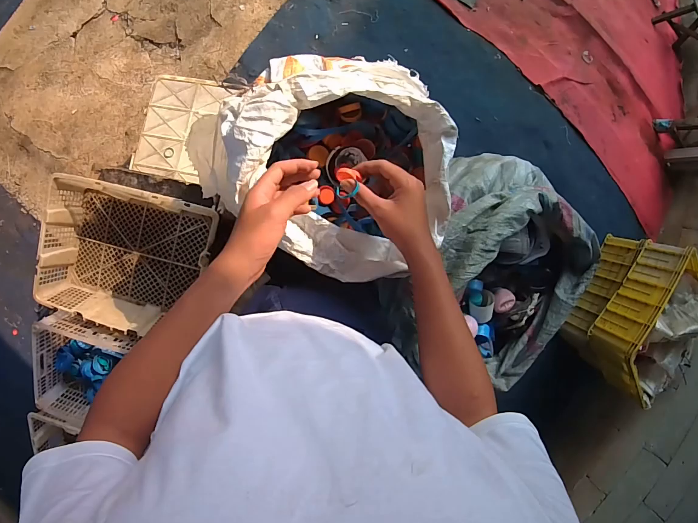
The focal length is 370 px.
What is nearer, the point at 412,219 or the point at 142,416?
the point at 142,416

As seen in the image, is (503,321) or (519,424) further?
(503,321)

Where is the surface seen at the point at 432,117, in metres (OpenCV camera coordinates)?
(0.131, -0.210, 0.516)

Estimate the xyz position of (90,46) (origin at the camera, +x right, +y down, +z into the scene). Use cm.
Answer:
(-108.3, -97.1, 113.6)

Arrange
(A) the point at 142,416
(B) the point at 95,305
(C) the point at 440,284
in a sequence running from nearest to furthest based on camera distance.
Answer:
1. (A) the point at 142,416
2. (C) the point at 440,284
3. (B) the point at 95,305

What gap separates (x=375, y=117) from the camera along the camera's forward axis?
61.7cm

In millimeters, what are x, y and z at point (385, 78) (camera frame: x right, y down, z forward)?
(63, -267, 503)

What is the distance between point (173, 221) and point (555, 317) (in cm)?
101.8

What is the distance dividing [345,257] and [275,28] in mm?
1225

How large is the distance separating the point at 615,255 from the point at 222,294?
1.93 meters

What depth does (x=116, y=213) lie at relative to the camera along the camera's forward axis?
0.88m

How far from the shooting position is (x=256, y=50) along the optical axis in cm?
127.7

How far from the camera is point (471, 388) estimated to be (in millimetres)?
414

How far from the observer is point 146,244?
908 mm

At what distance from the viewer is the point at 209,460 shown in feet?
0.63

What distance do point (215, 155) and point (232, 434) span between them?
1.420 feet

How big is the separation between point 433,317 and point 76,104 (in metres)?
1.60

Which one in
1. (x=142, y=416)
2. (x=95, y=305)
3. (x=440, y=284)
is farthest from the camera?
(x=95, y=305)

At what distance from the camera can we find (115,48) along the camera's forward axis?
1172 mm

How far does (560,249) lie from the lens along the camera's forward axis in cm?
81.3

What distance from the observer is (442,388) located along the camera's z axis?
42.6 centimetres

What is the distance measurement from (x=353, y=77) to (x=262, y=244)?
0.28 meters
